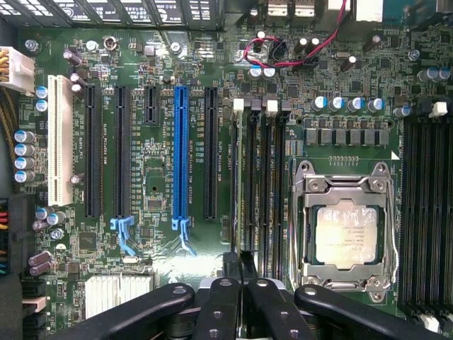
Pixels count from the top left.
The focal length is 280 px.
To get to the processor in this view, which way must the ram slide, left or right?
right
On screen, must the ram move down or up to reach the processor?
down
Hey, quick question: would the processor be too wide for the gripper if the fingers open to 0.89 inches? (yes/no)
yes
